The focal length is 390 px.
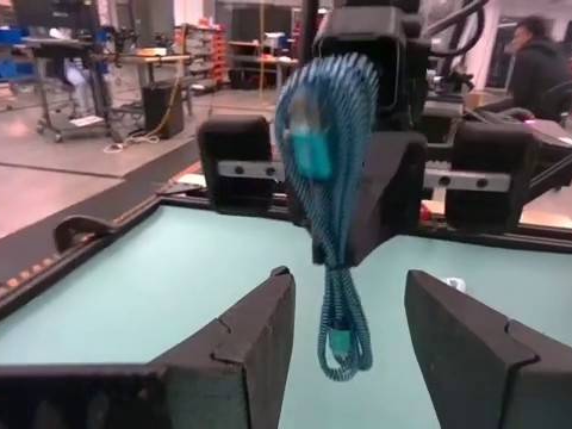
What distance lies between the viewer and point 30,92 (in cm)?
527.0

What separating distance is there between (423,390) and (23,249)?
8.134 ft

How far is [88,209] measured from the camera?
2739 millimetres

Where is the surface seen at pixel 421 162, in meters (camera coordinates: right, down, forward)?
(0.070, -0.027, 0.195)

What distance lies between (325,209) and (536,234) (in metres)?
0.614

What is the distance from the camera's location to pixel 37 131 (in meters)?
4.448

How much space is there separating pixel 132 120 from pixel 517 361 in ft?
15.960

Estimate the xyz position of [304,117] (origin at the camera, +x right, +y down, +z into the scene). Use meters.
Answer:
(0.006, -0.030, 0.120)

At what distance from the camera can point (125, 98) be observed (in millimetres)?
4677

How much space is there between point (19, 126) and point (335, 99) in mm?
5525

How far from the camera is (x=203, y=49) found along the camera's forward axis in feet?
16.325

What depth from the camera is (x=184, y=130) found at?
15.047 feet

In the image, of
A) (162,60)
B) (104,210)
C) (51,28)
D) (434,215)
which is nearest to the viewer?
(434,215)

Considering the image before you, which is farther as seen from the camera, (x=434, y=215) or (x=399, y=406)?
(x=434, y=215)

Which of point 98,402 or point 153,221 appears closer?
point 98,402

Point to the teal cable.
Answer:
(331, 204)

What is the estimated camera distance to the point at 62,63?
13.188 feet

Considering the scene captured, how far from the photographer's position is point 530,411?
52 mm
